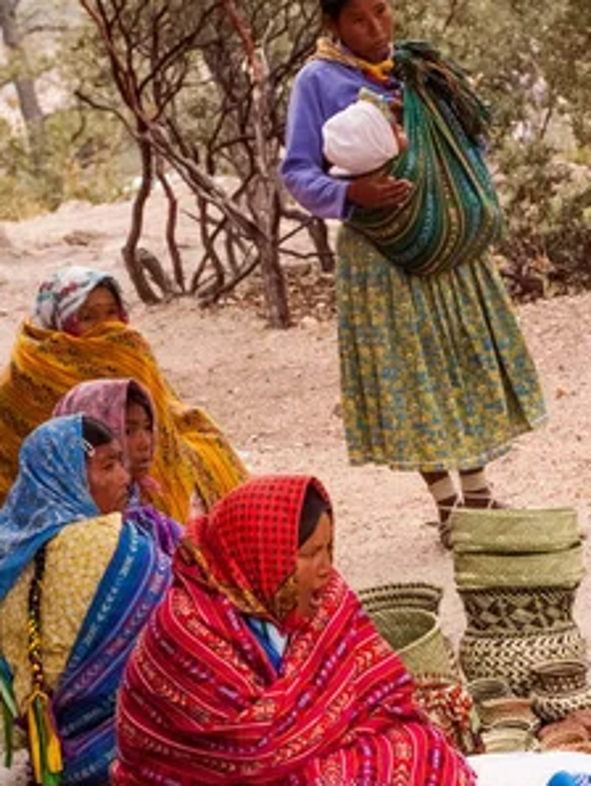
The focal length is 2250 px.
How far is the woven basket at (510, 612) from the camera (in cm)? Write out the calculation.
Edge pixels: (464, 610), (573, 609)
Actual size ≈ 29.5 cm
Size in the image = √((573 − 464)² + (610 − 609)²) = 109 px
Distance = focal length × actual size ÷ size in the image = 2250 × 29.5 ÷ 109 = 608.9 cm
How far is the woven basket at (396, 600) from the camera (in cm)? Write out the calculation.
Edge pixels: (358, 597), (443, 597)
Actual size ≈ 22.9 cm
Size in the image = 443 − 358 = 85 px
Distance = focal length × actual size ÷ size in the image = 2250 × 22.9 ÷ 85 = 606.2 cm
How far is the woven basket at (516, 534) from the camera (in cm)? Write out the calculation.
Edge pixels: (448, 531), (582, 531)
Actual size ≈ 35.7 cm
Size in the image = 582 − 448 = 134 px
Distance = focal length × actual size ÷ size in the image = 2250 × 35.7 ÷ 134 = 599.4 cm
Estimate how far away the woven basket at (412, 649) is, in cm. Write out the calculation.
Edge pixels: (397, 609), (450, 681)
Actual size ≈ 22.9 cm
Size in the image = √((450 − 397)² + (681 − 609)²) = 89 px
Distance = focal length × actual size ÷ size in the image = 2250 × 22.9 ÷ 89 = 578.9 cm
